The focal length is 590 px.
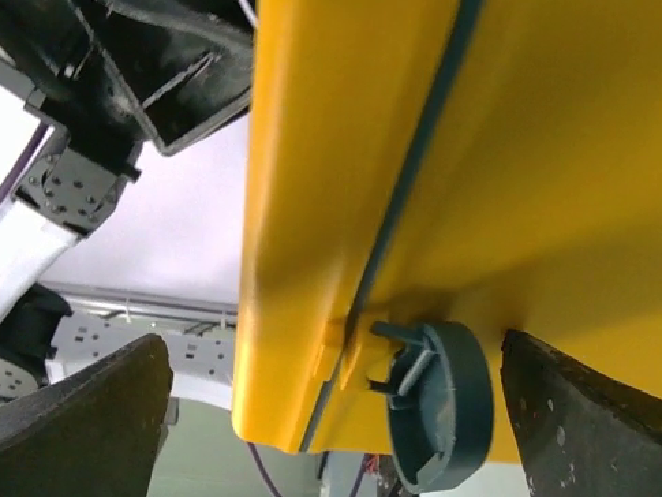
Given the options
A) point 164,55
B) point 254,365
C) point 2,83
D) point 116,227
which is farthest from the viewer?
point 116,227

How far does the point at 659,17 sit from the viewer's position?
8.7 cm

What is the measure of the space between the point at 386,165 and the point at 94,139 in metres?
0.310

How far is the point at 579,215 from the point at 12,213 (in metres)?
0.402

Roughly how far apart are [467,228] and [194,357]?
48.9 centimetres

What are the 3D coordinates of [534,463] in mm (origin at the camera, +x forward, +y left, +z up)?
(122, -43, -46)

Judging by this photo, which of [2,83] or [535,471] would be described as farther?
[2,83]

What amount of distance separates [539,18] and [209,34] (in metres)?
0.166

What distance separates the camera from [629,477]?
8.2cm

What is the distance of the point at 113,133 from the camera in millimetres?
373

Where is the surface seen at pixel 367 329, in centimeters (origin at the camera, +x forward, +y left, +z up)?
(13.5, -0.8, -1.9)

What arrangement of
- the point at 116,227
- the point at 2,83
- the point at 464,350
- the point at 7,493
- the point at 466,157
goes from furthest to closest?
the point at 116,227 > the point at 2,83 > the point at 464,350 > the point at 466,157 > the point at 7,493

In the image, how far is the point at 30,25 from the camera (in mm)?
320

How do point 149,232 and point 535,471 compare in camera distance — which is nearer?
point 535,471

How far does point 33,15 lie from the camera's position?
1.043ft

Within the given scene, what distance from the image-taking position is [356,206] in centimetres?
11.1

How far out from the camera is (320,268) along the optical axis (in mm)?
123

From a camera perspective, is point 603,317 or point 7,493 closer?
point 7,493

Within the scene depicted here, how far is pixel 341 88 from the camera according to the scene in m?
0.093

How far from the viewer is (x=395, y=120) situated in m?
0.097

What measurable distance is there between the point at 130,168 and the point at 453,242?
1.024 feet

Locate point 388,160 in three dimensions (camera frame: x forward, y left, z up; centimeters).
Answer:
(10.3, -1.0, 1.5)

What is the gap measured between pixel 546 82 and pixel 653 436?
55 millimetres
